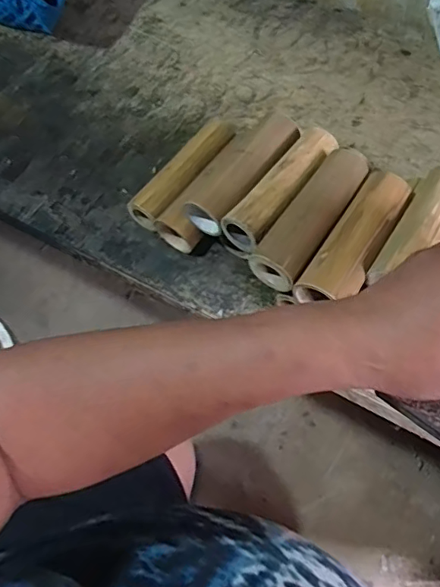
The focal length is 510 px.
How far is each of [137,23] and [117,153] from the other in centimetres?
34.7

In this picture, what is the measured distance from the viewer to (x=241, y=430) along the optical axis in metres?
1.081

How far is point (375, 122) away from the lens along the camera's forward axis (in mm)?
745

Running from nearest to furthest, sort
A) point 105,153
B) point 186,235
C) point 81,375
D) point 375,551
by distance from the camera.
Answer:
point 81,375
point 186,235
point 105,153
point 375,551

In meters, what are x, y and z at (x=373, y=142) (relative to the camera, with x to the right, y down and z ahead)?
(0.230, -0.226, 0.721)

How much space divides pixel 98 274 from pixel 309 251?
90.0 centimetres

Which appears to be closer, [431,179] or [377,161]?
[431,179]

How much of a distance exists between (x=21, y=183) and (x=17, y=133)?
0.100m

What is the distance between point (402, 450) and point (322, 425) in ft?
0.516

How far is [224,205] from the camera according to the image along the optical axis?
22.82 inches

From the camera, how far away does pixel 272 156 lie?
610 mm

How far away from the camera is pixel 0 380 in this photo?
32.1cm

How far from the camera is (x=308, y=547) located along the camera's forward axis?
0.409m

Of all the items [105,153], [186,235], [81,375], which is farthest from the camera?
[105,153]

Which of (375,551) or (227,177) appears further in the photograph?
(375,551)

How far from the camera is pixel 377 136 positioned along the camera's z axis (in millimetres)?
728

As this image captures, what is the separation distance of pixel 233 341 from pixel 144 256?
39.1cm

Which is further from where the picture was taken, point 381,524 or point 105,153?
point 381,524

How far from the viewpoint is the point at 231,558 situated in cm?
37.8

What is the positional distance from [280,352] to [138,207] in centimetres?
41.8

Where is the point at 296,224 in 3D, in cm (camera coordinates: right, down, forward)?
(8.1, -7.5, 53.2)

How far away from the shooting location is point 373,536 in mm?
987

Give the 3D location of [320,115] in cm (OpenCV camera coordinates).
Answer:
(15.8, -28.2, 76.1)
